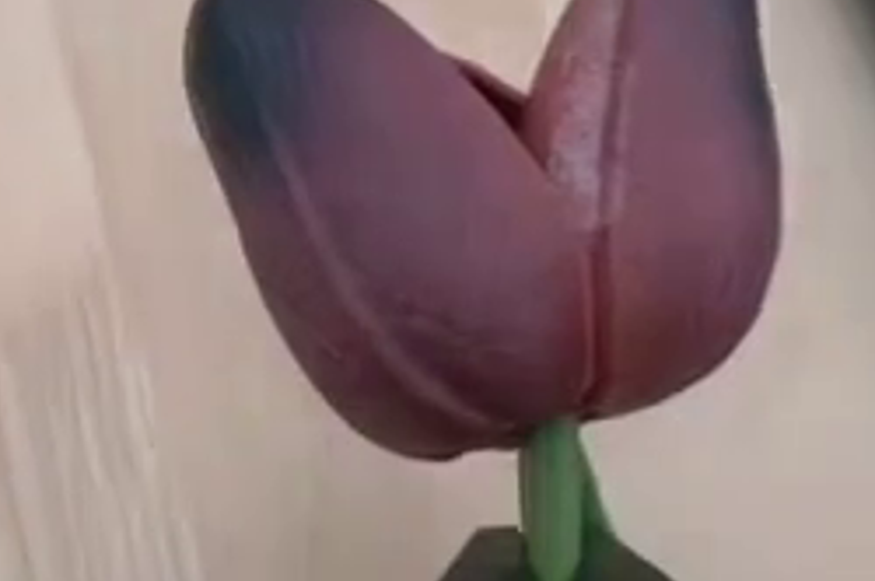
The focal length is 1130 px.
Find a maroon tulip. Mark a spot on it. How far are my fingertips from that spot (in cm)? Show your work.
Where the fingertips would meet: pixel (549, 576), depth ≈ 10.9 cm
Maroon tulip: pixel (509, 239), depth ≈ 9.0 cm
Ahead = object depth - fingertip depth = 9.0 - 10.9 = -1.9 cm
Right of the fingertips ≈ -0.5 cm
Down from the fingertips ≈ -3.0 cm
Total distance = √(ahead² + right² + down²) = √((-1.9)² + (-0.5)² + (-3.0)²) = 3.6 cm
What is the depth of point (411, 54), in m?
0.094
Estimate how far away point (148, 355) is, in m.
0.207
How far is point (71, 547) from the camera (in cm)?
19.4
